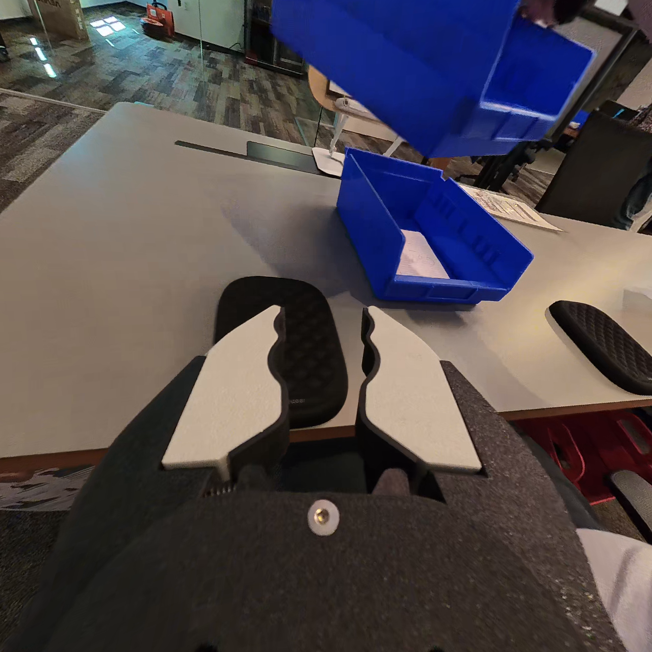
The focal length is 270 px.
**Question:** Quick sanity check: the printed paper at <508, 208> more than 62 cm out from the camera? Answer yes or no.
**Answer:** yes

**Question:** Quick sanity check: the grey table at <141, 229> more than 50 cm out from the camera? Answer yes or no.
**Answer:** no

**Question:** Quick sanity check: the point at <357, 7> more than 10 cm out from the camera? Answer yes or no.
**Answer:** yes

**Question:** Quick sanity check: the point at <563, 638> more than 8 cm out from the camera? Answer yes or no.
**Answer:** no

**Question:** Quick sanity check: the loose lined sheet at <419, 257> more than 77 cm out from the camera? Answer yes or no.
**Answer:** no

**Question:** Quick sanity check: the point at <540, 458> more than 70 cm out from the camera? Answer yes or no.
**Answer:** no

